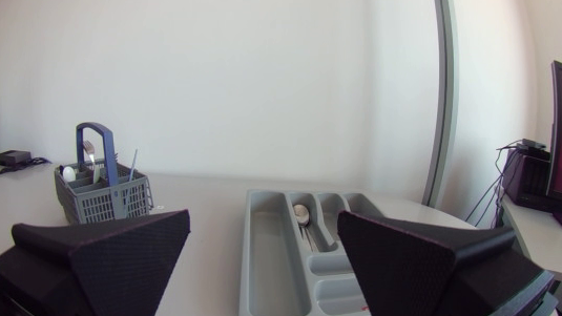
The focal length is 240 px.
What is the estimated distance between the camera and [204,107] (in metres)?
0.75

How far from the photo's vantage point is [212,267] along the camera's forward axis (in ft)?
1.12

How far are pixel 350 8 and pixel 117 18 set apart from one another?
884mm

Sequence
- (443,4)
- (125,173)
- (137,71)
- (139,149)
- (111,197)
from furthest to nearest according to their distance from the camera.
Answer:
(139,149) → (137,71) → (443,4) → (125,173) → (111,197)

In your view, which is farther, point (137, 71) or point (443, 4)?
point (137, 71)

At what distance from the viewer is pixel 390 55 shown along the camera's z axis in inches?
30.03

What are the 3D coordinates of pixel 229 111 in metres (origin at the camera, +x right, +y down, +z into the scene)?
(-0.169, -0.152, 0.765)

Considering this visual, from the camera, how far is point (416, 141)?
843 mm

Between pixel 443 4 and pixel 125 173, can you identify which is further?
pixel 443 4

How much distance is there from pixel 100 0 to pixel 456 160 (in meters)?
1.67

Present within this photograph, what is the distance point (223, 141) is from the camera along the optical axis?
0.78 m

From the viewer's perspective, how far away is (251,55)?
0.73 metres

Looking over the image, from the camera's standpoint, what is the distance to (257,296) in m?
0.29

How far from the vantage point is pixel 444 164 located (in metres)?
0.59

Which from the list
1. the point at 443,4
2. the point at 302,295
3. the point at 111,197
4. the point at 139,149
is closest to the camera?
the point at 302,295

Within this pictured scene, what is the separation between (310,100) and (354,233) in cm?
73.3

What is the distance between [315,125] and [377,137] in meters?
0.24

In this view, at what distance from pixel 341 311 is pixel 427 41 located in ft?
3.23

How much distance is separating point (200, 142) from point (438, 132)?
0.77 meters

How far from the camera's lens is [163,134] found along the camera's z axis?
0.76 metres

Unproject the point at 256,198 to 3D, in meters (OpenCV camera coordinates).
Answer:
(-0.054, 0.093, 0.532)

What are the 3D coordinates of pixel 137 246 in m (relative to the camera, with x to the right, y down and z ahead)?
(-0.043, 0.027, 0.059)
